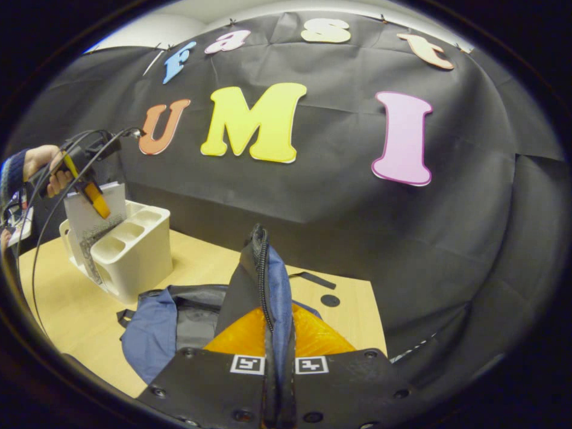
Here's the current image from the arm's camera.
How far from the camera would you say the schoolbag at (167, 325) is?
28.5 cm.
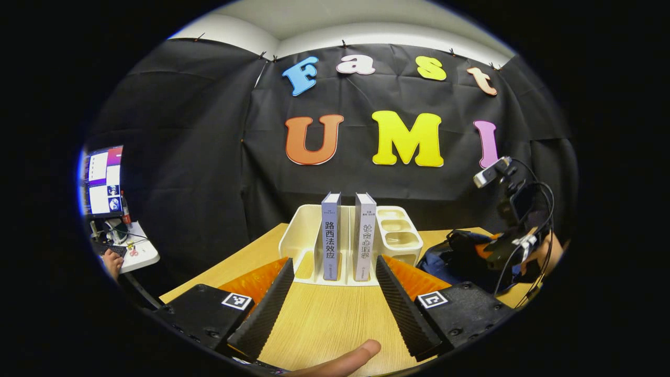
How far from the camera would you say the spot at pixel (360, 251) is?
34.5 cm.
